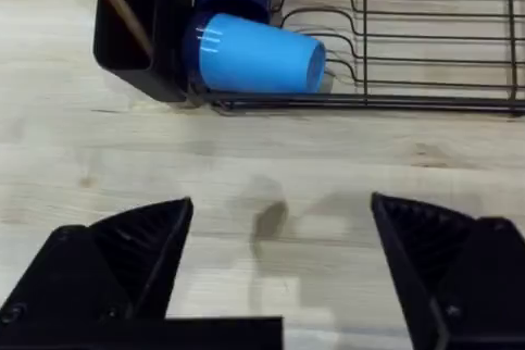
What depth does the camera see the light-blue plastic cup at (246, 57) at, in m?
0.357
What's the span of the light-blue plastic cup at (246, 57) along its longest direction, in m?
0.131
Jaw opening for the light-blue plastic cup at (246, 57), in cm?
6.1
